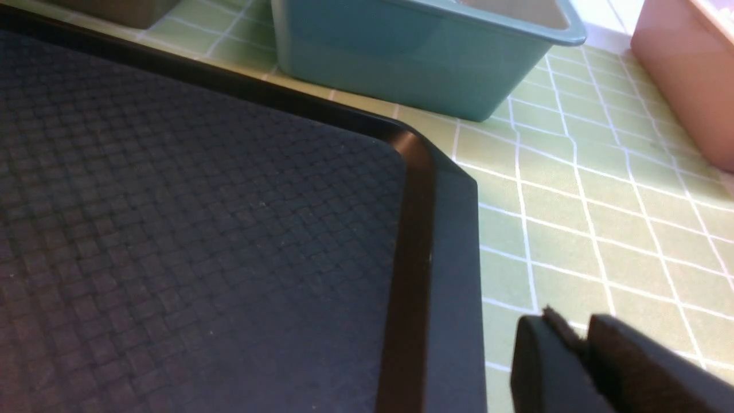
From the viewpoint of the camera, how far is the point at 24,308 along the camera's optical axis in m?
0.21

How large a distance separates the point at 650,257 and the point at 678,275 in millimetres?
19

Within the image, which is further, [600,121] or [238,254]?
[600,121]

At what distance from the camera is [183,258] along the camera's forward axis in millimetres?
246

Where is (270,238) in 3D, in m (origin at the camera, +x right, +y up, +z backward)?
(-0.055, -0.011, -0.267)

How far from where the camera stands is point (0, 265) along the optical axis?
222 millimetres

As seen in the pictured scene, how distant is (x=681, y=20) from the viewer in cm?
50.2

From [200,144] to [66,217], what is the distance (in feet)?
0.28

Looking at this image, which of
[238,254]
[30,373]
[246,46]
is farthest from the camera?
[246,46]

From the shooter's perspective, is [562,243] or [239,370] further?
[562,243]

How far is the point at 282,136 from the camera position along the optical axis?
33.0 cm

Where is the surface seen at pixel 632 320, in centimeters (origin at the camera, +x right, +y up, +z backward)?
(14.3, -5.8, -29.3)

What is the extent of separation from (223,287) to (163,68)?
0.594ft

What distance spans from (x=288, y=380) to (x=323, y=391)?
0.60 inches

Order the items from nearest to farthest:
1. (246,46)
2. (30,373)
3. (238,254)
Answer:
1. (30,373)
2. (238,254)
3. (246,46)

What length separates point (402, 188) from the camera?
32.0cm

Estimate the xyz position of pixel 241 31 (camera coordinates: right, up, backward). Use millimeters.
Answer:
(-109, 149, -421)

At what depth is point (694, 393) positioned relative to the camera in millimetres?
77

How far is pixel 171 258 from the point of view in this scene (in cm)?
24.5

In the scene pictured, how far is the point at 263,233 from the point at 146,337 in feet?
0.25

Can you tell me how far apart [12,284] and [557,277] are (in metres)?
0.27

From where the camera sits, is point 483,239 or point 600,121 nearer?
point 483,239

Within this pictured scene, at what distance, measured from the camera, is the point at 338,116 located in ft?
1.15
